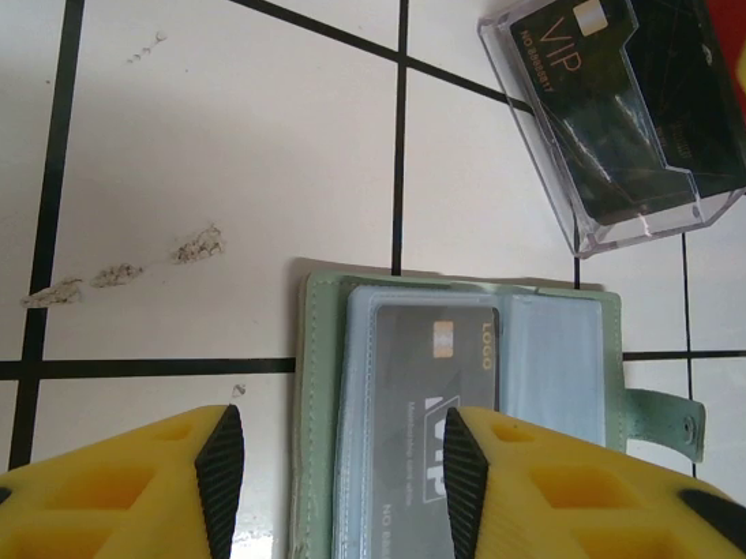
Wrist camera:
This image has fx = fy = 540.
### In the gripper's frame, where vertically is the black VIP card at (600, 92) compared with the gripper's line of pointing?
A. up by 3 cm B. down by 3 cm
A

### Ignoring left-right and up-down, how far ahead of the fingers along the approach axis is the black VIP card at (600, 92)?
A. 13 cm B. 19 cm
A

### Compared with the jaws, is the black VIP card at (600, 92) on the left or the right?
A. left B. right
B

